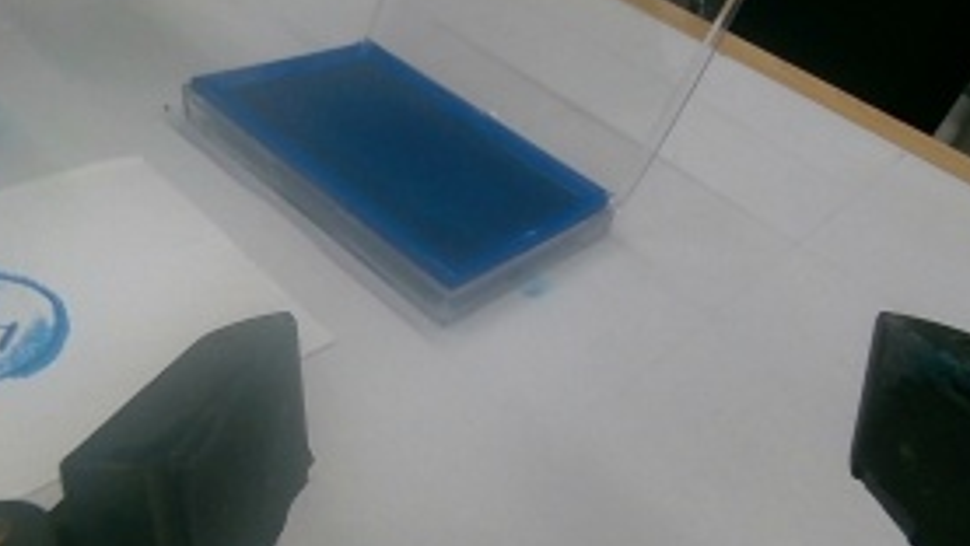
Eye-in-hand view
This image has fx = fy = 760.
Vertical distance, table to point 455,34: 0.03 m
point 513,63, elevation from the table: 0.03 m
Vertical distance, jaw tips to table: 0.08 m
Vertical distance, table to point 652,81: 0.05 m
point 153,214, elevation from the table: 0.00 m
